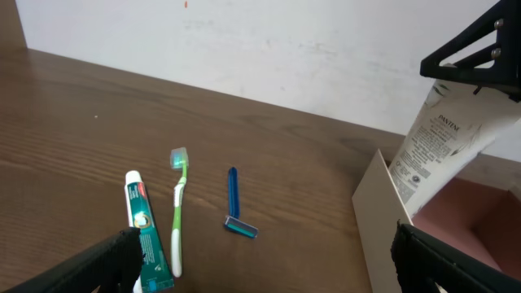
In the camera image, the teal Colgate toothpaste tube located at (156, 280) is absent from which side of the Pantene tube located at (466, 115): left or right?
Right
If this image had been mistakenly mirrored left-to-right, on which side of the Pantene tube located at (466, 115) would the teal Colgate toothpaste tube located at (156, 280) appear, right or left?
Right
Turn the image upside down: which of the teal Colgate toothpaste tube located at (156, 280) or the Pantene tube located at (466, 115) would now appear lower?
The Pantene tube
